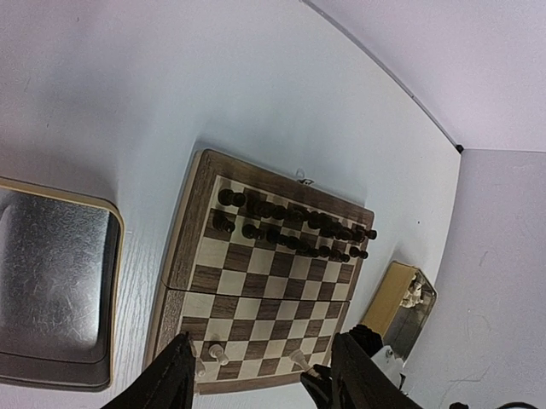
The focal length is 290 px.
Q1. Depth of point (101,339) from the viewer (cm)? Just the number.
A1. 24.3

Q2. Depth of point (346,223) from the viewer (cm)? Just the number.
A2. 39.7

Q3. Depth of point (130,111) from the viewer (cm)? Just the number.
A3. 25.5

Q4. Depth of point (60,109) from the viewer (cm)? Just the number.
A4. 21.7

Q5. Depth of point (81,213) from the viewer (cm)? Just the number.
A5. 23.2

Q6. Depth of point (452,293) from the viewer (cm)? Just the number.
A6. 65.3

